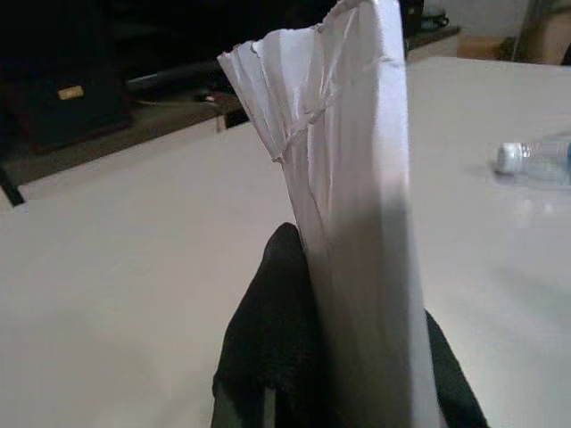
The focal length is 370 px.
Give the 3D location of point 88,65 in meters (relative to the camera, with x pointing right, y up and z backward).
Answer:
(-0.441, 0.331, -0.799)

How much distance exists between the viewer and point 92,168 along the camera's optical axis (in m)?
0.83

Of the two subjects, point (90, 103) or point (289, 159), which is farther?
point (90, 103)

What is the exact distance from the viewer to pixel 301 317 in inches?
2.45

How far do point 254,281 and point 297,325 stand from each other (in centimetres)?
1.5

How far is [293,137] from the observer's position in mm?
90

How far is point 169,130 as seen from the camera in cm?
90.9

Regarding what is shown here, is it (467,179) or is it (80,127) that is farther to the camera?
(80,127)

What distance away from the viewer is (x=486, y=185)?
0.36m

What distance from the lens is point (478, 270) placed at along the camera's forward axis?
26.4 centimetres

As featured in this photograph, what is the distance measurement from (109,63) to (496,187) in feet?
2.71

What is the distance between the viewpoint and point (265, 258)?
8.0 cm

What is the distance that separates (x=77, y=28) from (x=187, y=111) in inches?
11.20

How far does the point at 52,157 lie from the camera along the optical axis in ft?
2.59

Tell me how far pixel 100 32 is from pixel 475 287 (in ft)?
2.93

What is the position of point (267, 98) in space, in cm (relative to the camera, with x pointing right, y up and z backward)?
(-0.5, 3.1, -9.6)

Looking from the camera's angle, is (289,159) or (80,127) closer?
(289,159)
